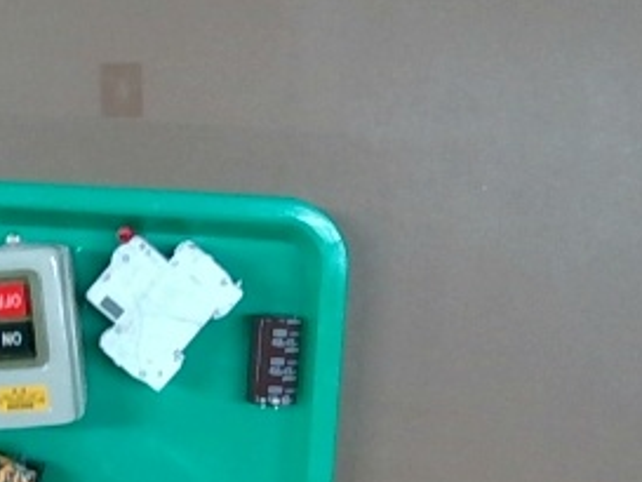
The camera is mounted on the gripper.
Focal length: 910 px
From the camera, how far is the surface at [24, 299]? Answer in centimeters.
47.0cm
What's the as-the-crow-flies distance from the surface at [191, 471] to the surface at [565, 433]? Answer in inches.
8.9in
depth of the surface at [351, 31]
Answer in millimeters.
538mm
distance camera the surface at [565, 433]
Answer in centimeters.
55.7cm
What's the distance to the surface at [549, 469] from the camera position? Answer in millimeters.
557mm
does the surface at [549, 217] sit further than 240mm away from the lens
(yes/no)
yes
